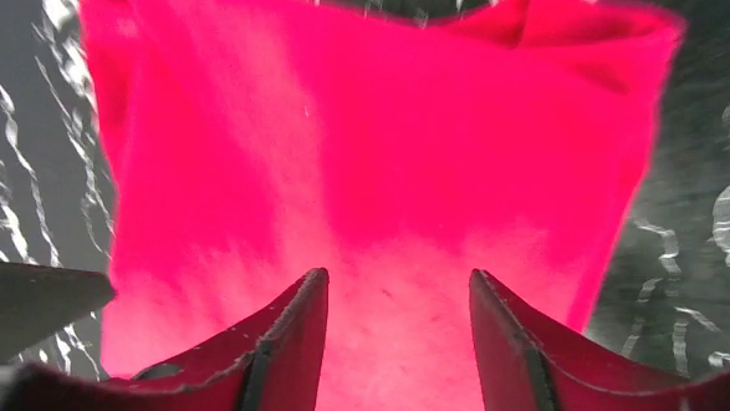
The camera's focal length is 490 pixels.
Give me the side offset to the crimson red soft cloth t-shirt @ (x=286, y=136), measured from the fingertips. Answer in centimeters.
4.5 centimeters left, approximately.
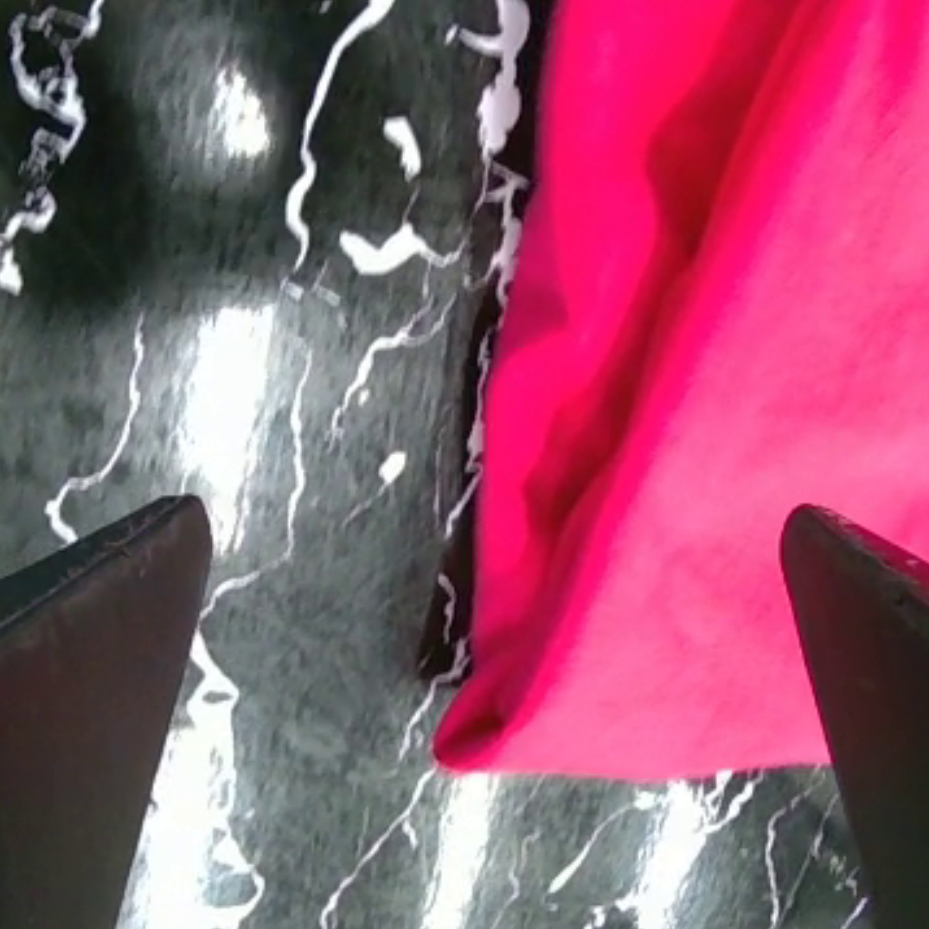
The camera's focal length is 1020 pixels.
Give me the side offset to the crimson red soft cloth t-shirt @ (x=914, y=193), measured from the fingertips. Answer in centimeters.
8.4 centimeters right, approximately.
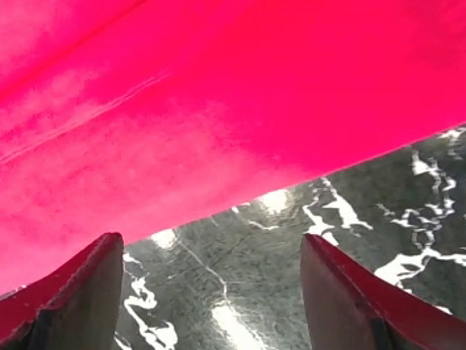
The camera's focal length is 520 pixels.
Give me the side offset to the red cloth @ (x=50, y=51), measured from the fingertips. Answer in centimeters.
6.2 centimeters left, approximately.
